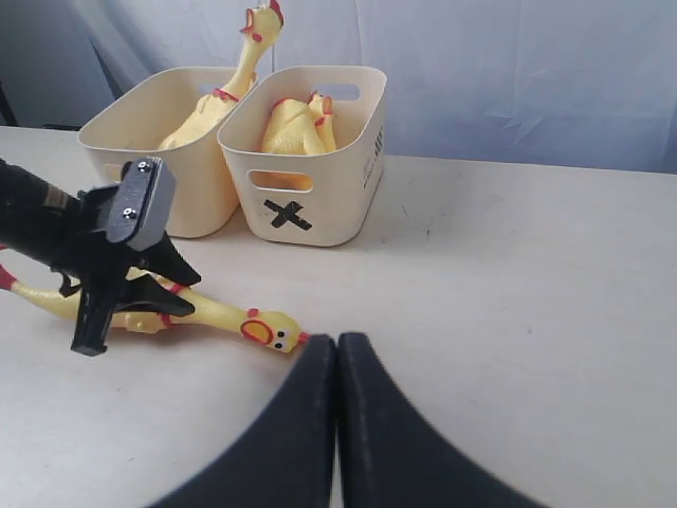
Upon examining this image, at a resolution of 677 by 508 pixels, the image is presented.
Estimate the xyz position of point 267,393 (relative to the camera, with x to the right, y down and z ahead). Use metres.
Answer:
(-0.070, 0.163, 0.525)

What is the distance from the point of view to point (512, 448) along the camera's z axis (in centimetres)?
45.9

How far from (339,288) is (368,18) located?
467 millimetres

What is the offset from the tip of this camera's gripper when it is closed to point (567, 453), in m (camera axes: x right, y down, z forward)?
(0.199, 0.159, 0.331)

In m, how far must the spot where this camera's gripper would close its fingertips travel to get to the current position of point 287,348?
0.42

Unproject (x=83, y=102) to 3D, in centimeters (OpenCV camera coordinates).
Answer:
(-58.9, -30.0, 122.3)

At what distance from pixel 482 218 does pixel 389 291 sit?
0.18 metres

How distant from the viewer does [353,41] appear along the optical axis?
88.2 centimetres

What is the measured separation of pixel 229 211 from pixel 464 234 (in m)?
0.32

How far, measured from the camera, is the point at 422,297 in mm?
605

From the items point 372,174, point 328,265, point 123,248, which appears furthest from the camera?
point 372,174

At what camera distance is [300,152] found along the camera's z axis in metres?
0.68

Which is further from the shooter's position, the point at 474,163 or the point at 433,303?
the point at 474,163

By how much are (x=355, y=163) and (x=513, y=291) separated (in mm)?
235

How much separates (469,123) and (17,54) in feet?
3.34

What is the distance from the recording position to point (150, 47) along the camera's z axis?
1047 millimetres

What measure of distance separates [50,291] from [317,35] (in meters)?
0.59

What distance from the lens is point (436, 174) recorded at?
2.623 ft

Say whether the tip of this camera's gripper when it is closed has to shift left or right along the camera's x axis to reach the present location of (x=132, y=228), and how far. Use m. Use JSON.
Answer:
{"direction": "left", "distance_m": 0.152}

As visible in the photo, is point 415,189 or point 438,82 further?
point 438,82

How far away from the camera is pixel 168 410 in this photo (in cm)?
52.1

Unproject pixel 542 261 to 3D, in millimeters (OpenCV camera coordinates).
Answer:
(248, 37, 632)

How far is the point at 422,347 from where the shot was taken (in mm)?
550

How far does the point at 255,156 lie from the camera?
1.949 ft

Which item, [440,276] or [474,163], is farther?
[474,163]

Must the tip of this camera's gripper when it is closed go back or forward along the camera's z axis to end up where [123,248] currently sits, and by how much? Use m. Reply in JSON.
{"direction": "forward", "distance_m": 0.297}

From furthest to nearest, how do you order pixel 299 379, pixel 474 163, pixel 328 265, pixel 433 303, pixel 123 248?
pixel 474 163, pixel 328 265, pixel 433 303, pixel 123 248, pixel 299 379
